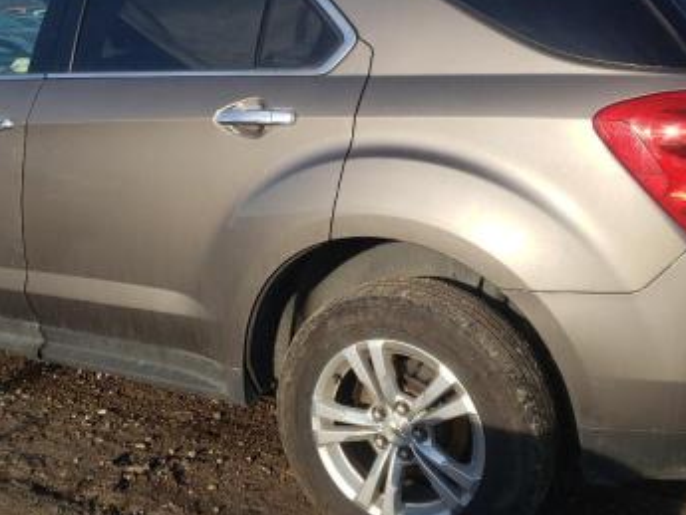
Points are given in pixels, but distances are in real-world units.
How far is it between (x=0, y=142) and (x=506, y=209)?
1.85 m

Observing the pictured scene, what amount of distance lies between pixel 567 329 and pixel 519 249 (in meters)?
0.23

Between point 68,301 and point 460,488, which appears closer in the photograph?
point 460,488

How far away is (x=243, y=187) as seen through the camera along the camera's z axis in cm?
328

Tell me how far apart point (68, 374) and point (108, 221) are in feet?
4.55

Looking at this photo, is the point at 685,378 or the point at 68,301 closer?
the point at 685,378

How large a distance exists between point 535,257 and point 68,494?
5.74 feet

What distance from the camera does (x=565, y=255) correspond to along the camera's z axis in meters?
2.84

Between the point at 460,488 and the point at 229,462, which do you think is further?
the point at 229,462

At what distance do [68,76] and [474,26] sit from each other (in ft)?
4.76

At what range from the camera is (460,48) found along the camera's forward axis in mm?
3056

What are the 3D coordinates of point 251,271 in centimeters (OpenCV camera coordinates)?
(-27, 4, 331)

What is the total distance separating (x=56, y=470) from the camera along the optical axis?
3.80 metres

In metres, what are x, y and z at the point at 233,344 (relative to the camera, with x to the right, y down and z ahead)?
(-0.34, 0.27, 3.43)

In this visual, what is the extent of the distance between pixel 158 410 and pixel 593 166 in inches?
87.1

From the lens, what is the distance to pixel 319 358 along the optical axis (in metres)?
3.22

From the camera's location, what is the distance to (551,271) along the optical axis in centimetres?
285

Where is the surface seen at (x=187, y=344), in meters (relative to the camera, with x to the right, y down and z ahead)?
(-0.49, 0.28, 3.55)

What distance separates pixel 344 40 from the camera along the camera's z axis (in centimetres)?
322

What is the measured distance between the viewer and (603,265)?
2807mm

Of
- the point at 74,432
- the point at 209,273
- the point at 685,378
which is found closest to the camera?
the point at 685,378

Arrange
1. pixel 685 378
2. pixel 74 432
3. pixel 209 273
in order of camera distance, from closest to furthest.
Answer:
pixel 685 378
pixel 209 273
pixel 74 432

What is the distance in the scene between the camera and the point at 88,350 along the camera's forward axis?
12.4ft
